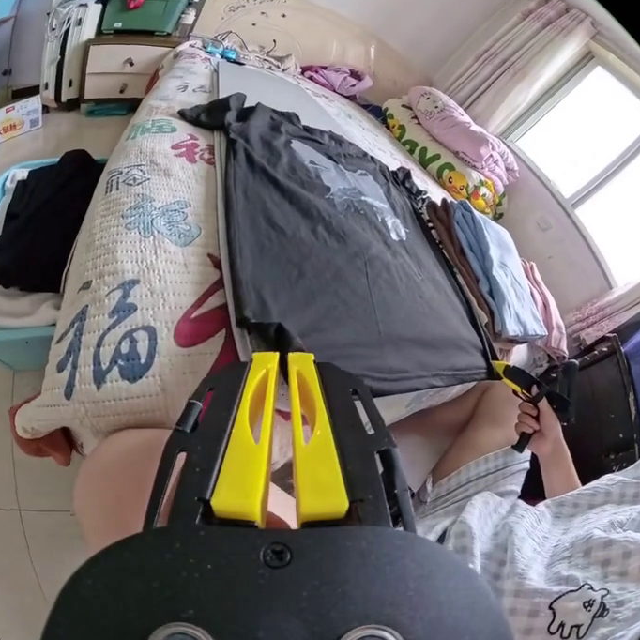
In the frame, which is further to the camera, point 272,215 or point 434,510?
point 434,510

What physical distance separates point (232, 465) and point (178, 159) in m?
0.41

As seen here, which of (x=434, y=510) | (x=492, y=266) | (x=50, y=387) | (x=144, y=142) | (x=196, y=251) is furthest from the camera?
(x=492, y=266)

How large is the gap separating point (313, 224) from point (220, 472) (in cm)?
32.8

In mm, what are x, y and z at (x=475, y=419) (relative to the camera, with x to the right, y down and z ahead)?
(359, 212, 519)

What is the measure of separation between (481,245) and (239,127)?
57.1 centimetres

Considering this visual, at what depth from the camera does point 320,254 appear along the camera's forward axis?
31.5cm

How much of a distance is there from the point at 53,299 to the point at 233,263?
0.38 metres

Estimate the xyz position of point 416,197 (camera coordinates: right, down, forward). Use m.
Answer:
(0.279, -0.350, 0.696)

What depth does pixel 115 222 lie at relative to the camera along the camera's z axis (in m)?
0.21

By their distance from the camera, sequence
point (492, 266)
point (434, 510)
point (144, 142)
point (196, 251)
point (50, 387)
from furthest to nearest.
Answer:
point (492, 266) > point (434, 510) > point (144, 142) > point (196, 251) > point (50, 387)

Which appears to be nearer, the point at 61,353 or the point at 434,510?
the point at 61,353

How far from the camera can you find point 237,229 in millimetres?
266

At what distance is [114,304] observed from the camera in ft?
0.56

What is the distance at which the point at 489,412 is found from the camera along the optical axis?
0.51 meters

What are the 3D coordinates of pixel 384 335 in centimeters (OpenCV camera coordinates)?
(7.6, 1.7, 30.7)

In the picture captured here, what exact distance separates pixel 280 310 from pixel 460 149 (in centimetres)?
144.1

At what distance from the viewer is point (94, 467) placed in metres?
0.11

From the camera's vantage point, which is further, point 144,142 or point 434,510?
point 434,510

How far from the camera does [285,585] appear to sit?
0.03 m

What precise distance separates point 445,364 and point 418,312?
8.5cm

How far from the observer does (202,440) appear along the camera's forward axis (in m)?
0.07

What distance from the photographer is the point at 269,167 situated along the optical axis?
0.37 meters
